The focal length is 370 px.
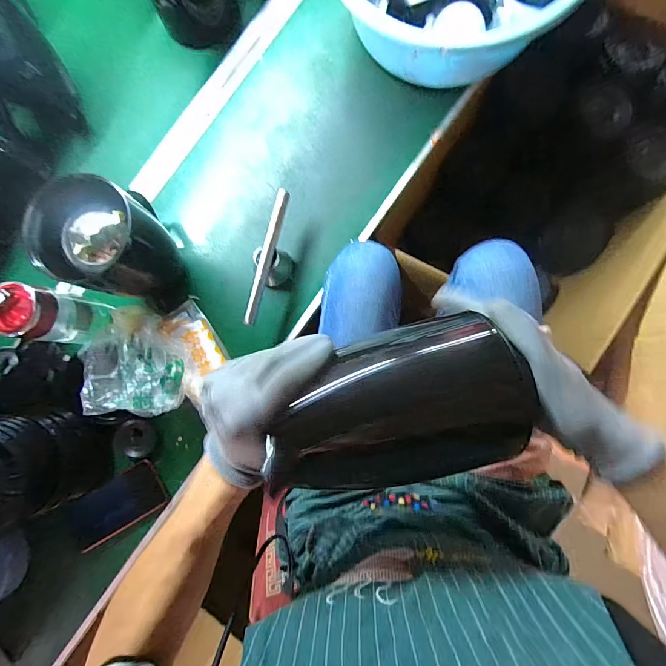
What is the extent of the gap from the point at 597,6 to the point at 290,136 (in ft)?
2.035

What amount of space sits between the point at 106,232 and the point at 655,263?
850 mm

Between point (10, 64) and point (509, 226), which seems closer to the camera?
point (10, 64)

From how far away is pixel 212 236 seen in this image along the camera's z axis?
1.982 feet

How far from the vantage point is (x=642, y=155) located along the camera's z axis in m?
0.703

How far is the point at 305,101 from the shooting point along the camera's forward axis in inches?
24.34

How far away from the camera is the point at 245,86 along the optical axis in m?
0.628

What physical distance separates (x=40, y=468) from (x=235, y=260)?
1.302 ft

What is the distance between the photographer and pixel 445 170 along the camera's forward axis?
94.5cm

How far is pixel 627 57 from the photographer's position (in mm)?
706

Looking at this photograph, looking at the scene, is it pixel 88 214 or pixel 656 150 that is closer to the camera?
pixel 88 214

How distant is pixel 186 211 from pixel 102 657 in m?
0.563

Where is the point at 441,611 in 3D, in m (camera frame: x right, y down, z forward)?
(0.074, 0.191, 0.250)

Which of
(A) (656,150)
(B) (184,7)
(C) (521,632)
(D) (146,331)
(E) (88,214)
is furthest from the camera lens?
(A) (656,150)

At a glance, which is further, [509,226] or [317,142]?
[509,226]

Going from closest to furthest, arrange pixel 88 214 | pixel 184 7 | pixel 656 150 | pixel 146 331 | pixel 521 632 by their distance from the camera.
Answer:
pixel 521 632
pixel 88 214
pixel 146 331
pixel 184 7
pixel 656 150

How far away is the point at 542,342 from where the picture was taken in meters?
0.267

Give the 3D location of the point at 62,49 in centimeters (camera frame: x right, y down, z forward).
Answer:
(-44.5, -46.6, 60.3)

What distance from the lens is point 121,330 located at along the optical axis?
0.521m

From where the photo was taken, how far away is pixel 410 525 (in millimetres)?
433

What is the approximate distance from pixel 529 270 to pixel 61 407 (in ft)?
2.324

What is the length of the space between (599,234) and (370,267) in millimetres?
660

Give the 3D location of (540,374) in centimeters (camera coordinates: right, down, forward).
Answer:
(14.9, 3.0, 26.3)
